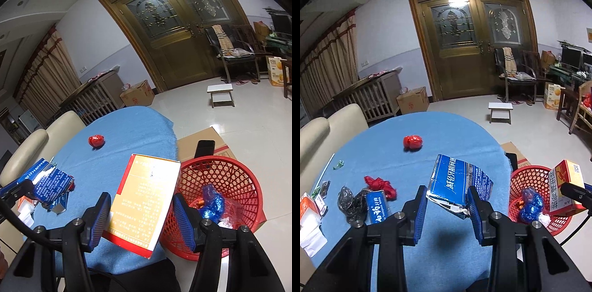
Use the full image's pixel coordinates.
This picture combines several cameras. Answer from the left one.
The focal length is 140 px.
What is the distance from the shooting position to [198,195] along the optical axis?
0.371 metres

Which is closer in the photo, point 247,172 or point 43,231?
point 43,231

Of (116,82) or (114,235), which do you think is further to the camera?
(116,82)

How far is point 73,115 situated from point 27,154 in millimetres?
544

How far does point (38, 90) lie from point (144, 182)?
13.642 feet

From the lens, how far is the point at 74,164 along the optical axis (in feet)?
1.765

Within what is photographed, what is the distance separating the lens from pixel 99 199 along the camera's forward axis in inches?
3.89

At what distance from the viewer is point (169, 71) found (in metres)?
2.244

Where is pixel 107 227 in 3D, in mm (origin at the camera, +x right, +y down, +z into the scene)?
(-30, 65, 93)

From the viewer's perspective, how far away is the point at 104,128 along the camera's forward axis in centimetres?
66.7

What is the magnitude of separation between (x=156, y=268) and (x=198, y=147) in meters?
0.437

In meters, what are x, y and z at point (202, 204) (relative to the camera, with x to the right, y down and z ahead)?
(0.160, 0.161, 0.337)

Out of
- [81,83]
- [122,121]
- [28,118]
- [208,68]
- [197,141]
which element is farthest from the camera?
[28,118]

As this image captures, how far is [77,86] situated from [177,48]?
7.268 ft

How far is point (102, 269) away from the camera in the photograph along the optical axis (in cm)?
18.3

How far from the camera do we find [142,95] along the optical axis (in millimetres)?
2197

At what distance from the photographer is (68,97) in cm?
204.3
